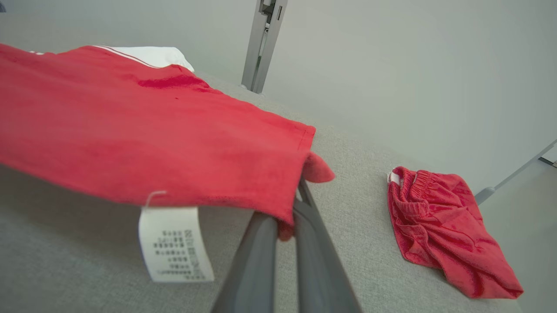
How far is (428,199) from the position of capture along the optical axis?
0.287 m

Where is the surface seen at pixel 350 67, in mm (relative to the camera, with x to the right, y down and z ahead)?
(221, -269, 645)

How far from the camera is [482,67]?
1.886 feet

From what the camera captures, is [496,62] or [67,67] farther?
[496,62]

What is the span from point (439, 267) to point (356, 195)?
0.399 feet

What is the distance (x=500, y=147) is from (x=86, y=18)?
1472mm

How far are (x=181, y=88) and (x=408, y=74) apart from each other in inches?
24.59

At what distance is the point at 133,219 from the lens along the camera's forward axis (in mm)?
186

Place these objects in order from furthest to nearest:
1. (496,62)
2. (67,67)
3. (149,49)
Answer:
(496,62) → (149,49) → (67,67)

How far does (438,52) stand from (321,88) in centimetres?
33.2

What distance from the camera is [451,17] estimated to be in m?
0.529

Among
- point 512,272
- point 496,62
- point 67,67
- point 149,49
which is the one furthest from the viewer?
point 496,62

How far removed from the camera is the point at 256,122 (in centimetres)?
33.3

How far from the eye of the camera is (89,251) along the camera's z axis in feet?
0.530

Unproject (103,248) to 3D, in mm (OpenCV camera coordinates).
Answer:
(-139, 74, 166)

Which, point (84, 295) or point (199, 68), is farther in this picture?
point (199, 68)

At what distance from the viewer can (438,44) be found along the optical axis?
568mm

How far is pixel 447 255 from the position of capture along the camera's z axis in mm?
239

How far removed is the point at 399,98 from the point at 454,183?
1.500ft

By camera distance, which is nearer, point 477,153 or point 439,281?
point 439,281

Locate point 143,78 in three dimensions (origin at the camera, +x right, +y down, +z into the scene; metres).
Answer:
(-0.199, -0.116, 0.315)

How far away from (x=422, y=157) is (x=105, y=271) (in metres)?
0.893

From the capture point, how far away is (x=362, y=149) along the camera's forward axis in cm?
40.4
